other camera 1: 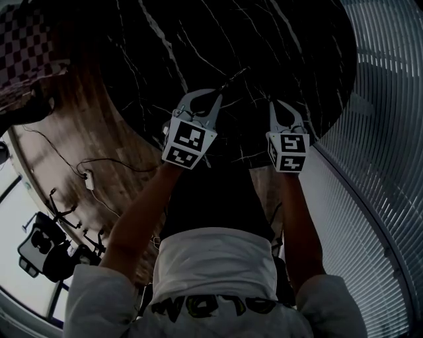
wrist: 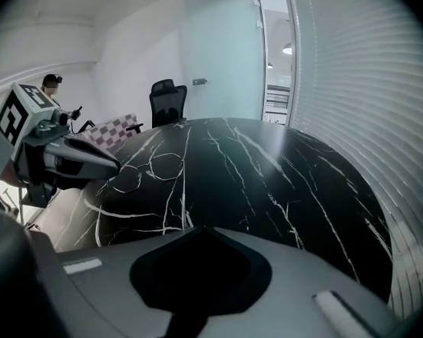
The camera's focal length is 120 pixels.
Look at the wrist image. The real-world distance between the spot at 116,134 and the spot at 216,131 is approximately 1312 mm.
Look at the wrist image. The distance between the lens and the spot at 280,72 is 1400 mm.
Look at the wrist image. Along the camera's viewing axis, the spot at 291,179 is 172 mm out.
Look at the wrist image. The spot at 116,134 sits 1052 mm from the camera.
